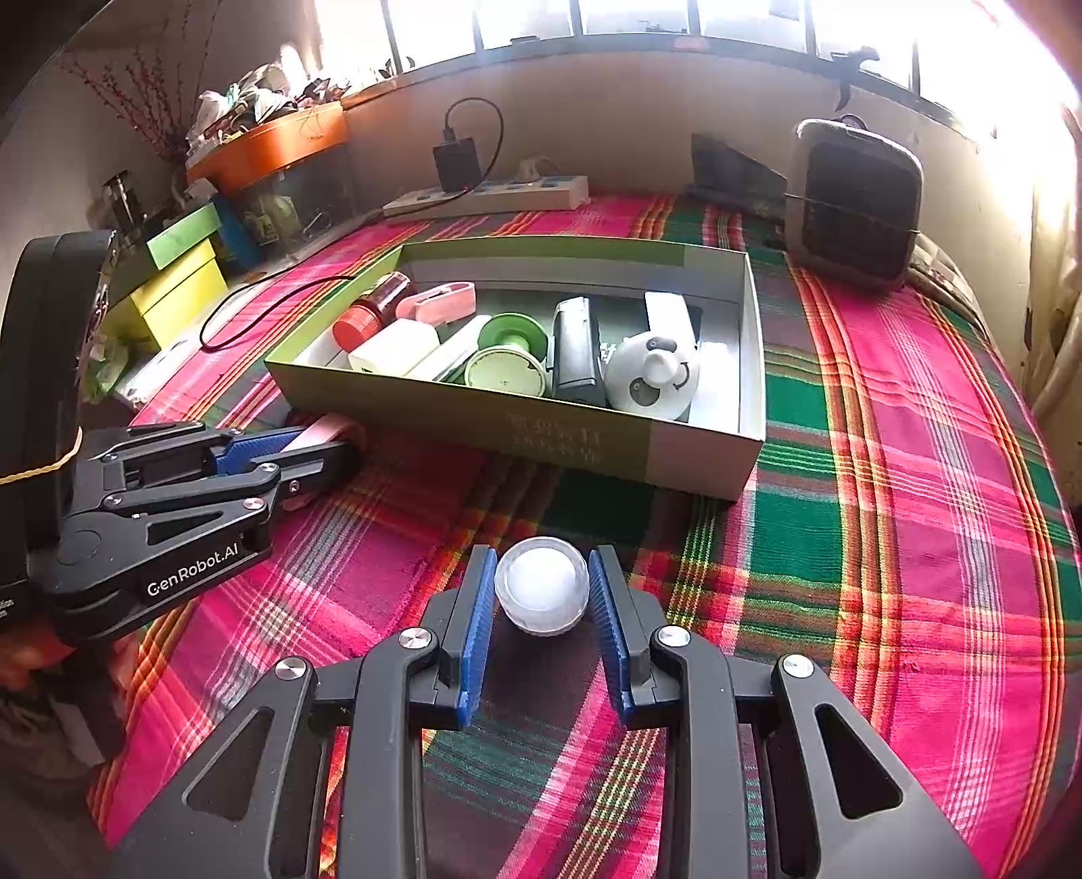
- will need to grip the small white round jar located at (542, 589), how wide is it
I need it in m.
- Around 0.027 metres across.
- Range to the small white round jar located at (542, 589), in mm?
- Its depth is about 111 millimetres.
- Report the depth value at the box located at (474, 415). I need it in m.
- Close to 0.156 metres.
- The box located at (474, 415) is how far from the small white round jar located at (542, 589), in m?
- Just about 0.074 metres.
